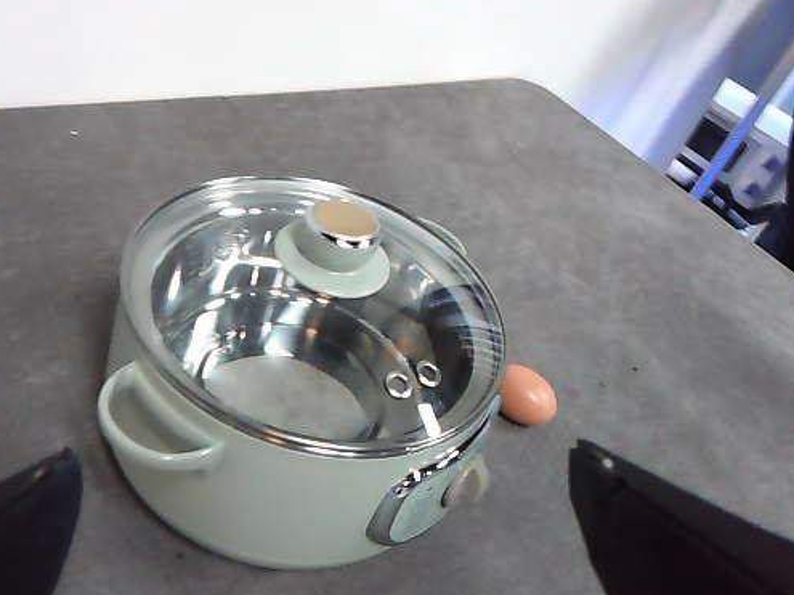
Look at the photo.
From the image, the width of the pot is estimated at 22.7cm.
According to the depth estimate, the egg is 58.6cm from the camera.
